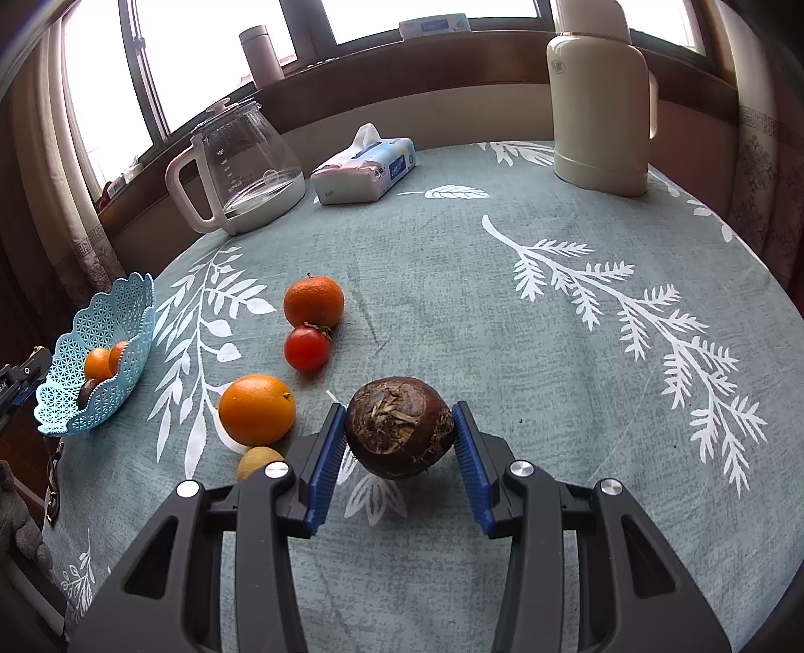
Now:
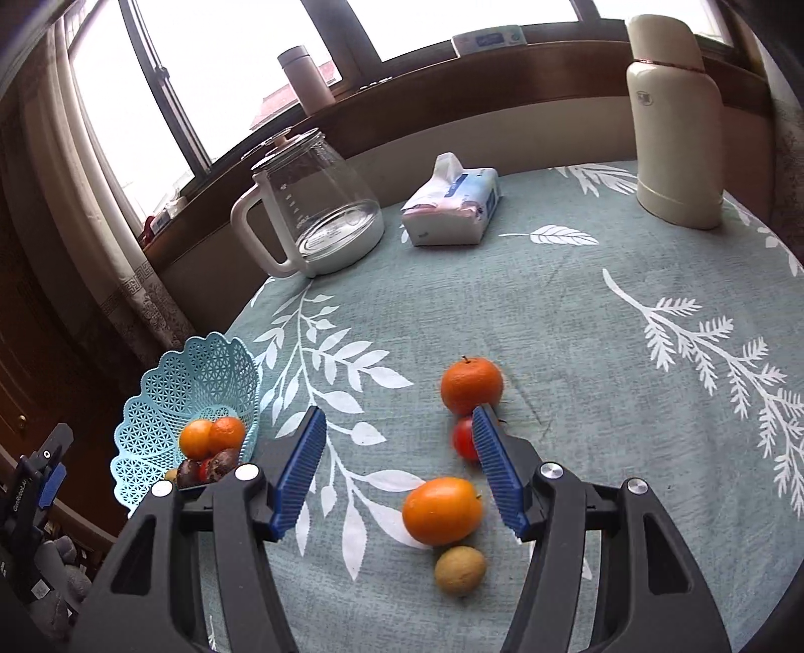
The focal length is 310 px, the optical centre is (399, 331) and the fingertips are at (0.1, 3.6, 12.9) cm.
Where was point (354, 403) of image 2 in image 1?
[227, 328]
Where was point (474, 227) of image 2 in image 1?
[372, 185]
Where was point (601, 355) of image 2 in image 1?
[458, 285]
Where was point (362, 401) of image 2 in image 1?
[233, 326]
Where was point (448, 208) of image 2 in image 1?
[350, 167]
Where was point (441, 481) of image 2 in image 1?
[252, 377]
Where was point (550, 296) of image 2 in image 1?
[422, 236]
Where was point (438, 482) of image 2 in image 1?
[248, 377]
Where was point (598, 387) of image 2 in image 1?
[445, 311]
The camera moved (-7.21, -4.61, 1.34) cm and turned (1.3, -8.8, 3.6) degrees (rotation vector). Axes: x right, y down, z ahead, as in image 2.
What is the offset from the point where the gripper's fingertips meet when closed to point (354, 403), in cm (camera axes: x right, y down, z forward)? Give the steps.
In image 1: (227, 328)
Lens distortion: too large to triangulate
Depth ≈ 24.0 cm
Right of the camera ≈ -3.6 cm
Down from the camera ≈ 5.7 cm
From the fingertips = (right, down, depth) - fingertips = (-3.6, 5.7, 24.0) - (0.1, 3.6, 12.9) = (-3.7, 2.1, 11.1) cm
Between the fingers? no
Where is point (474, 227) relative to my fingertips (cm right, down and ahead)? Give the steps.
In image 1: (372, 185)
Lens distortion: too large to triangulate
Depth ≈ 31.7 cm
Right of the camera ≈ 8.1 cm
Down from the camera ≈ -11.3 cm
From the fingertips = (right, down, depth) - fingertips = (8.1, -11.3, 31.7) - (0.1, 3.6, 12.9) = (8.0, -14.9, 18.8) cm
Between the fingers? no
